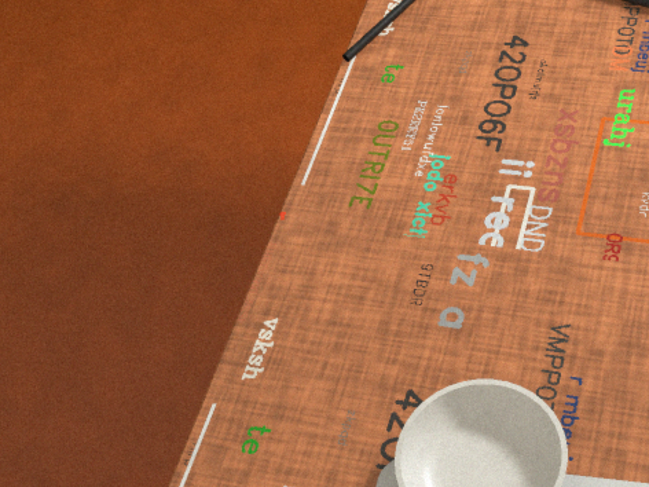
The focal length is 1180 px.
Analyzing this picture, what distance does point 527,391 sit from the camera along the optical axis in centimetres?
59.8

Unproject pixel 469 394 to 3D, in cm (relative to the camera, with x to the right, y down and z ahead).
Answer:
(7.5, 7.8, 60.9)

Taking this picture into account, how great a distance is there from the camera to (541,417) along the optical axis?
0.592 m

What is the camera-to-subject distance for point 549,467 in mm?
580

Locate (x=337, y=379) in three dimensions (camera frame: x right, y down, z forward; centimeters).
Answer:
(0.7, 7.4, 65.2)

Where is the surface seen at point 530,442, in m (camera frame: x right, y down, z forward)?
(0.105, 0.101, 0.596)

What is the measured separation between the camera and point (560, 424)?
58.3 centimetres

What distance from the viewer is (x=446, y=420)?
0.610m

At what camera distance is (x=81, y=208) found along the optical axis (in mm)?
2057

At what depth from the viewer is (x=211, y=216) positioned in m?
1.983

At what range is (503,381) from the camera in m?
0.604

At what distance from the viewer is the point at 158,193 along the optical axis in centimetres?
204.0
